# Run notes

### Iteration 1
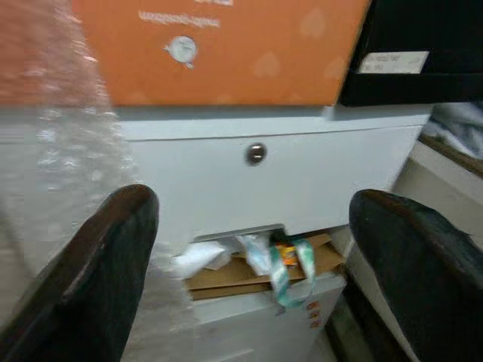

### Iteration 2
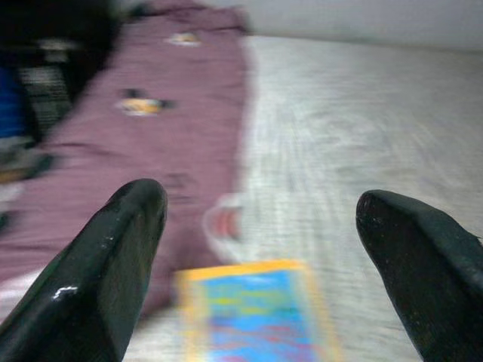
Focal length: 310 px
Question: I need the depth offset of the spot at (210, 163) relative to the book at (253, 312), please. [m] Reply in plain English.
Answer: The spot at (210, 163) is farther from the camera than the book at (253, 312) by 0.188 m.

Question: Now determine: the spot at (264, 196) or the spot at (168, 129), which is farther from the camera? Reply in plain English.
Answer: In terms of distance to the camera, between the spot at (264, 196) and the spot at (168, 129) the larger belongs to the spot at (168, 129).

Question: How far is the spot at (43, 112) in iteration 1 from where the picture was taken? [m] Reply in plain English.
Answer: Relative to the camera, the spot at (43, 112) in iteration 1 sits at a depth of 0.189 m.

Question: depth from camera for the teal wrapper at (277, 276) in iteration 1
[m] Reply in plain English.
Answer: Looking through the camera, the teal wrapper at (277, 276) in iteration 1 is about 0.424 m away.

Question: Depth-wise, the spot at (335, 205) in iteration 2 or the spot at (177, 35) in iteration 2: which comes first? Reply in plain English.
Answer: Between the spot at (335, 205) in iteration 2 and the spot at (177, 35) in iteration 2, the one more in the foreground is the spot at (335, 205) in iteration 2.

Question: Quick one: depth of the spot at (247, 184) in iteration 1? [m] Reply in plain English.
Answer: The camera depth at the spot at (247, 184) in iteration 1 is 0.309 m.

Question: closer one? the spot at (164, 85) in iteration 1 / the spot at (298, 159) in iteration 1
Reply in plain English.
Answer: From the camera's viewpoint, the closer of the spot at (164, 85) in iteration 1 and the spot at (298, 159) in iteration 1 is the spot at (164, 85) in iteration 1.

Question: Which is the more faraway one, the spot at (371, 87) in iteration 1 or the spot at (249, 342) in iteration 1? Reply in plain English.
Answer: In terms of distance to the camera, between the spot at (371, 87) in iteration 1 and the spot at (249, 342) in iteration 1 the larger belongs to the spot at (249, 342) in iteration 1.

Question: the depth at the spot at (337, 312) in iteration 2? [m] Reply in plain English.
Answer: The camera sees the spot at (337, 312) in iteration 2 at a depth of 0.390 m.

